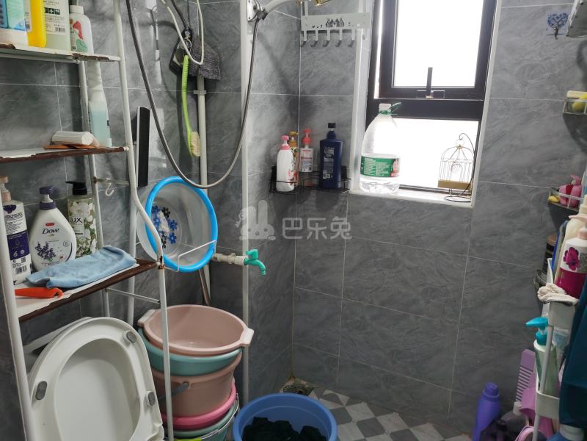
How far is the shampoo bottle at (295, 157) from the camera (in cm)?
197.3
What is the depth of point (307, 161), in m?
1.947
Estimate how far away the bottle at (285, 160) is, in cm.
186.4
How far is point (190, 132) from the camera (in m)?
1.559
